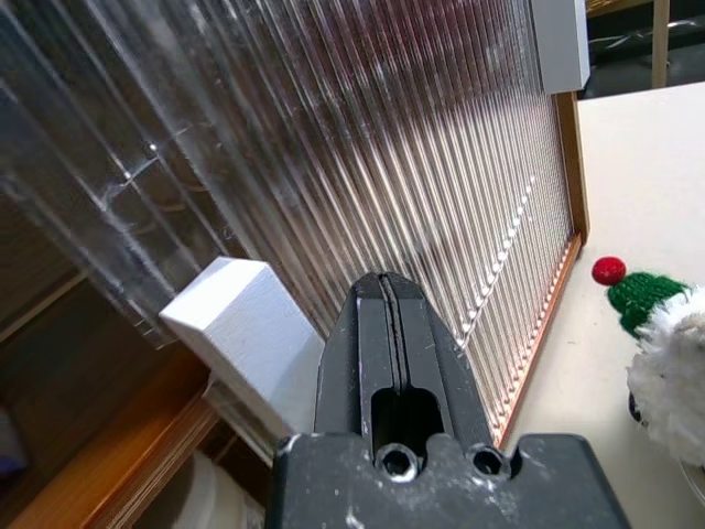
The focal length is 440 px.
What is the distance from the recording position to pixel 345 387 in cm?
7.1

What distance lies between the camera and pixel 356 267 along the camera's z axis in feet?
0.40

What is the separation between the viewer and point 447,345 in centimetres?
7.9

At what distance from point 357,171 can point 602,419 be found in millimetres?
180

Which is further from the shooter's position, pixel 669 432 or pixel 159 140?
pixel 669 432

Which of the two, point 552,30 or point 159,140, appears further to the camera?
point 552,30

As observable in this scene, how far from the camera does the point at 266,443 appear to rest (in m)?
0.10

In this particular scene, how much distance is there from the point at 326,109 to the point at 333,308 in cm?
5.1

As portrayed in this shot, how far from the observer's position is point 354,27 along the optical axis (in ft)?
0.39

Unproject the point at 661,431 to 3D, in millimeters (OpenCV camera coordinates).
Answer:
(111, 59, 154)

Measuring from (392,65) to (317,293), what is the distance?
73 mm

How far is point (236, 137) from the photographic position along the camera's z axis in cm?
9.3

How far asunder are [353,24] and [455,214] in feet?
0.24

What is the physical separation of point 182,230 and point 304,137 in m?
0.04

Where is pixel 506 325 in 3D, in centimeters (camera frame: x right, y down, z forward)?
(7.0, 2.6, 19.9)

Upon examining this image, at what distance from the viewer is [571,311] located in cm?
26.8

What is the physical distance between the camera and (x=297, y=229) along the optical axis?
0.11 m

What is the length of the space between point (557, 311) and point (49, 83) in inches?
10.79

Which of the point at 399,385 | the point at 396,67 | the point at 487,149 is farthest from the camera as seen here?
the point at 487,149

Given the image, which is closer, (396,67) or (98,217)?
(98,217)

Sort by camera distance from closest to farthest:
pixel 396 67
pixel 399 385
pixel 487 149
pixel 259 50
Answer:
pixel 399 385, pixel 259 50, pixel 396 67, pixel 487 149

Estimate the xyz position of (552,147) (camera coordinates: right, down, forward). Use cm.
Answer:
(11.1, -6.8, 24.1)

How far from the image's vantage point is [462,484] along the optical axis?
0.06 meters
